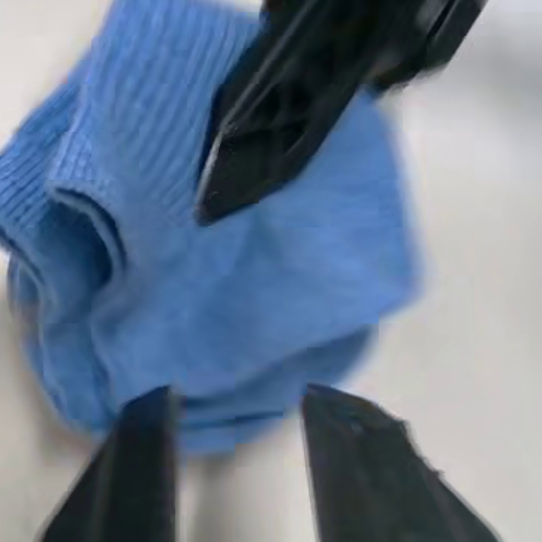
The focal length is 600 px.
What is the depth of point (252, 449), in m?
0.142
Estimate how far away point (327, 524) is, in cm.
8.3
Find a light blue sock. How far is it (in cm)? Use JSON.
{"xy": [262, 303], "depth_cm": 12.5}
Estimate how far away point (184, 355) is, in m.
0.125
